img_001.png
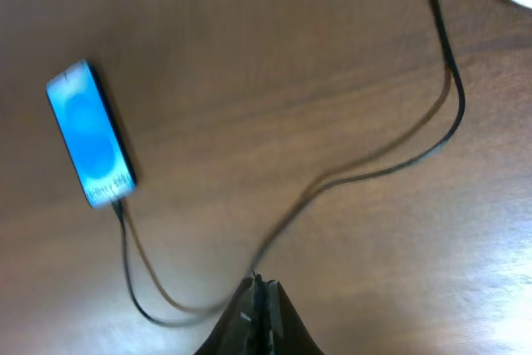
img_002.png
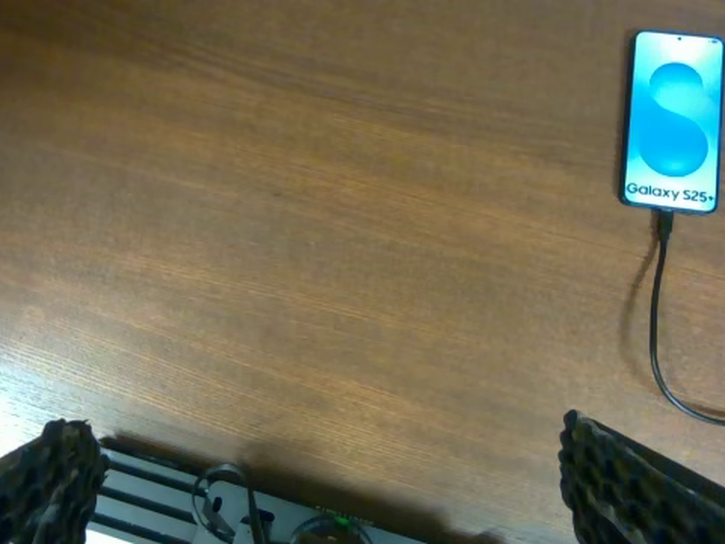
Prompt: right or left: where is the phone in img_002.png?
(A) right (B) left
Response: (A) right

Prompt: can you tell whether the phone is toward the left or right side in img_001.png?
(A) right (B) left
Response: (B) left

